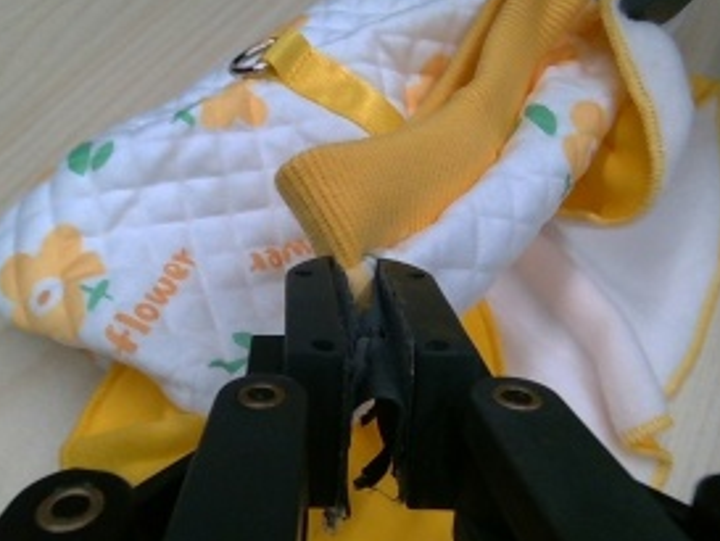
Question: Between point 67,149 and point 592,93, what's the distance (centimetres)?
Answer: 17.0 cm

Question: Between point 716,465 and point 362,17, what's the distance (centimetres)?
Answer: 16.3 cm

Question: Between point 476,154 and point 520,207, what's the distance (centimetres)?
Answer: 1.4 cm

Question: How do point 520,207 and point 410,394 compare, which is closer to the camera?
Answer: point 410,394

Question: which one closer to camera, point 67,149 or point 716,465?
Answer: point 716,465

